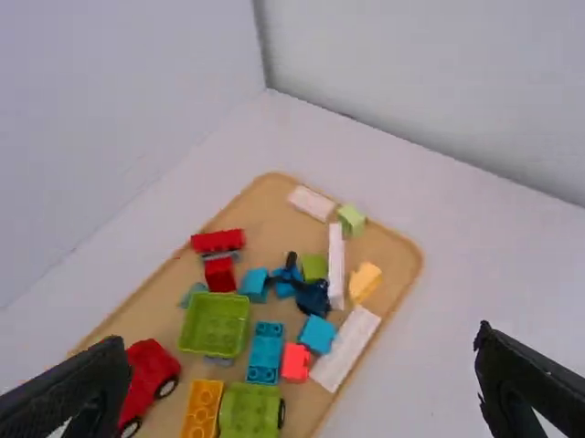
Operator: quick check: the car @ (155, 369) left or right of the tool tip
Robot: Left.
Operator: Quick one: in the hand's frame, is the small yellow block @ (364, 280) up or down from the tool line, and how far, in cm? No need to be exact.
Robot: 16 centimeters down.
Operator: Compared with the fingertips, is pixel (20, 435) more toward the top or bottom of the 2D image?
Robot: Bottom.
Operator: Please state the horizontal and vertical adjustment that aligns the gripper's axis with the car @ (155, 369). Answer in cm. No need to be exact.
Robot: 15 centimeters left, 22 centimeters down.
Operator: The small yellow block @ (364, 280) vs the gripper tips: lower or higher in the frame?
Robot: Higher.
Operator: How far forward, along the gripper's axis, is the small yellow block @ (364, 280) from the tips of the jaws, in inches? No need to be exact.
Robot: Approximately 10 inches.
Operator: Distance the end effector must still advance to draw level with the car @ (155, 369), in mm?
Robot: Approximately 188 millimeters.
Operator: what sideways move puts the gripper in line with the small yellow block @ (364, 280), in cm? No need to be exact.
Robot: 7 centimeters right.
